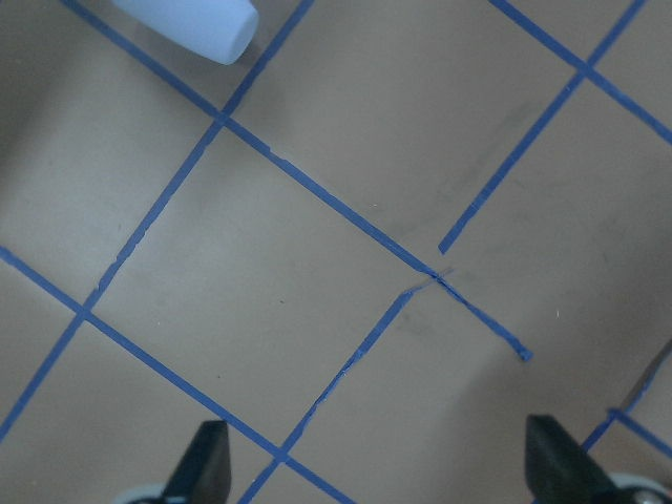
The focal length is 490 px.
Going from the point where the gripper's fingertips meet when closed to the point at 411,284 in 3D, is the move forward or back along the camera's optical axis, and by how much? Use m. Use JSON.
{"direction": "forward", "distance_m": 0.316}

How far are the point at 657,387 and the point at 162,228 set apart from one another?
51.3 centimetres

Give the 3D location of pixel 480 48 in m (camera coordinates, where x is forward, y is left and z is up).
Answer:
(0.451, -0.132, 0.190)

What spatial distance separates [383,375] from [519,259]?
0.174 m

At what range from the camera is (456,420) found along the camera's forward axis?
490 mm

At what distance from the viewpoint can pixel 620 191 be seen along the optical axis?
18.16 inches

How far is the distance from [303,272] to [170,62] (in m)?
0.236

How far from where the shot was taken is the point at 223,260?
1.571 ft

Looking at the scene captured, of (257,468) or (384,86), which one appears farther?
(257,468)

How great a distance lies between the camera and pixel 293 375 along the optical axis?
0.489 m

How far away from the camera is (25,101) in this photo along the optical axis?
1.536ft

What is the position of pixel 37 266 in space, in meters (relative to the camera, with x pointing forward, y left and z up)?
(0.485, 0.299, -0.012)

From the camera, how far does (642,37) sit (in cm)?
44.6

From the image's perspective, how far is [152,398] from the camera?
1.627 ft

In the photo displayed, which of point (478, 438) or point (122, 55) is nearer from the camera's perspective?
point (122, 55)

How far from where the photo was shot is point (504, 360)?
482 millimetres

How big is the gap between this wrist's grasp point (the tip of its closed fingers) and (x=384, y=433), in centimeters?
35.7

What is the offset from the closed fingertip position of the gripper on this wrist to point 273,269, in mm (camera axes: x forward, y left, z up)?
(318, 75, 42)

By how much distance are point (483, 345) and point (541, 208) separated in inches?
5.68

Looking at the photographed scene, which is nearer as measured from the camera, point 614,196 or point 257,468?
point 614,196

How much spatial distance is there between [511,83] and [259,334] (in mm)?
340

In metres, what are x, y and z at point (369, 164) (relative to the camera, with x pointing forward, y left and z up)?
(0.465, -0.030, 0.085)

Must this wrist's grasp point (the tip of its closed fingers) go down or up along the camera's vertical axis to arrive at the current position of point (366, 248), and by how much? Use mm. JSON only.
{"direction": "up", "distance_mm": 63}

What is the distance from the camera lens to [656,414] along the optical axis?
1.585ft

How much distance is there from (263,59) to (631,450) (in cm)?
52.9
